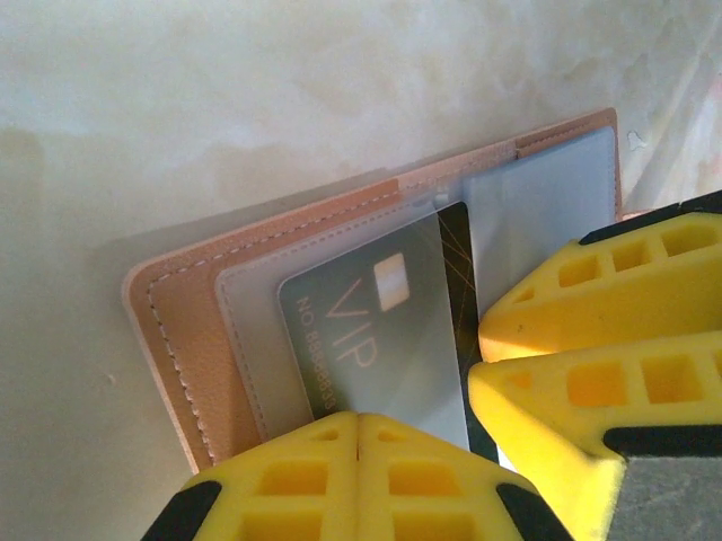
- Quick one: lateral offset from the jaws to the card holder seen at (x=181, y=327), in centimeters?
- left: 3.0 cm
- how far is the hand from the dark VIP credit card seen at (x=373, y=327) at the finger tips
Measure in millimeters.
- approx. 23 mm
